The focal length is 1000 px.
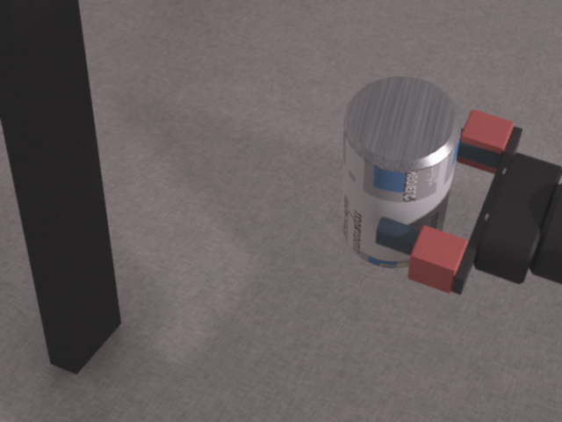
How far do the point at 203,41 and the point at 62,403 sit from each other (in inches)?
46.39

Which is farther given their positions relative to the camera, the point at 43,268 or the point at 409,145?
the point at 43,268

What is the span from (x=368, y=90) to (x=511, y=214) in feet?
0.35

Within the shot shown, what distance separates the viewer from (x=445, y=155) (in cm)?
55.1

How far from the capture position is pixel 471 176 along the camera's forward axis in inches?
81.93

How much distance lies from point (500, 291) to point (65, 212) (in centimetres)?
80.4

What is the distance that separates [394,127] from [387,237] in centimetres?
6.8

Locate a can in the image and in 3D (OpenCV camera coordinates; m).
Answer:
[397,162], at (0.064, -0.027, 0.547)

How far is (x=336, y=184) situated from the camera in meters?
2.06

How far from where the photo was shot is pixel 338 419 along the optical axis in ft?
5.19

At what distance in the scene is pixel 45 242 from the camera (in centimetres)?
147.3

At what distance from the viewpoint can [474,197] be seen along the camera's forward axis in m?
2.03

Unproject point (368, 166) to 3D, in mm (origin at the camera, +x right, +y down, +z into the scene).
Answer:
(49, -25, 556)

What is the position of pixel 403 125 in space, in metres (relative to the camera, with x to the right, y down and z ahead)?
(0.068, -0.048, 0.558)

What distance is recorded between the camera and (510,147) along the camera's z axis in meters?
0.61

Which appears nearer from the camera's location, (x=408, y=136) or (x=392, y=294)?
(x=408, y=136)

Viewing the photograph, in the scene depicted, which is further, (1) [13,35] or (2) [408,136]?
(1) [13,35]

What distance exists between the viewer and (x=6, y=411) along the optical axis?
158.9 centimetres
